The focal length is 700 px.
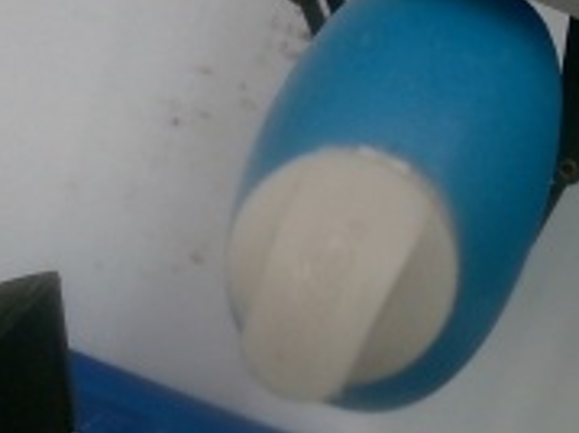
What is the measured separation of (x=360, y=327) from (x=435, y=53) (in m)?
0.051

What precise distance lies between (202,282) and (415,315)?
1.027 feet

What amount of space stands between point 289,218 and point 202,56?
1.010ft

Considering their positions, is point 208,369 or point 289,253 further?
point 208,369

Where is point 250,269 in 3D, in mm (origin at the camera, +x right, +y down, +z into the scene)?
(-5, 7, 98)

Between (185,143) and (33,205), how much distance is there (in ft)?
0.321

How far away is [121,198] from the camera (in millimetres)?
401

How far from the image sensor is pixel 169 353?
16.01 inches

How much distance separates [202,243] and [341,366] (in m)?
0.308

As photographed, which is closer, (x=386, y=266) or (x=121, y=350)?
(x=386, y=266)

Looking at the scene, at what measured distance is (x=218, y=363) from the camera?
1.323 feet

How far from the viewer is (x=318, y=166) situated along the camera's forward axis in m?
0.098

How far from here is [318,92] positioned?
11.5 cm

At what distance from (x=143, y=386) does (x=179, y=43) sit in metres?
0.192

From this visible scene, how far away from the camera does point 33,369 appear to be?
0.288 ft

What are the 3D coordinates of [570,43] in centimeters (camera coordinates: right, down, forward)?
(6.6, -4.1, 16.6)

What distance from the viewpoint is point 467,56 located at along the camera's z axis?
0.383 feet

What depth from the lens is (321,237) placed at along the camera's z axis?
0.091 metres

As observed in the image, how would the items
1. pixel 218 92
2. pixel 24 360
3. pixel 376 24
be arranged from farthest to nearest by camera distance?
pixel 218 92
pixel 376 24
pixel 24 360

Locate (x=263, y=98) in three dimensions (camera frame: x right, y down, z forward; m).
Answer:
(-0.014, -0.063, 0.383)

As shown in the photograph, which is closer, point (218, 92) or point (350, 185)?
point (350, 185)

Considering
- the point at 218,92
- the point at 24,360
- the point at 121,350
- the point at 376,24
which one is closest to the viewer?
the point at 24,360

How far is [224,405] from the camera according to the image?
405mm
